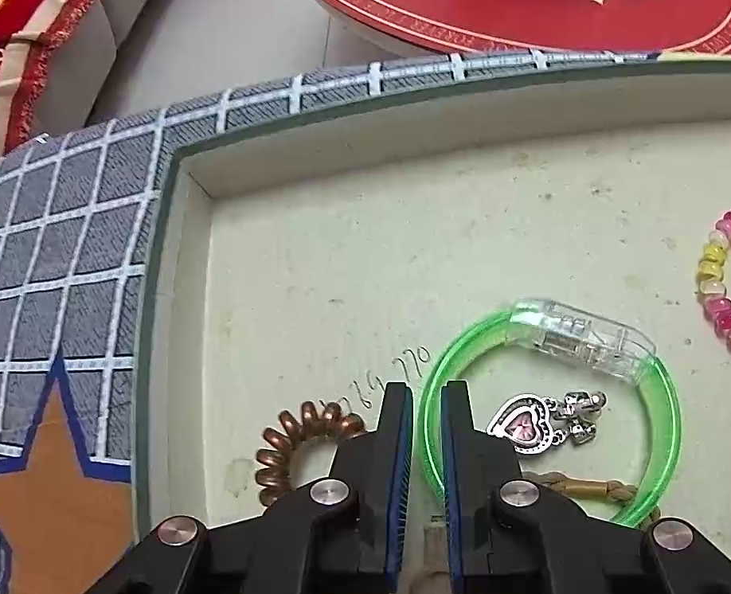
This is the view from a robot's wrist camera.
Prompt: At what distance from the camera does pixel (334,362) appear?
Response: 0.162 m

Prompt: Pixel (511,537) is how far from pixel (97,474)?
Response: 0.168 m

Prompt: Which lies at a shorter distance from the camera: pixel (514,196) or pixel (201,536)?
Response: pixel (201,536)

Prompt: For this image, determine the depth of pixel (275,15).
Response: 1.197 m

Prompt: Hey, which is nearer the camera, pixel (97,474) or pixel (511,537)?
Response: pixel (511,537)

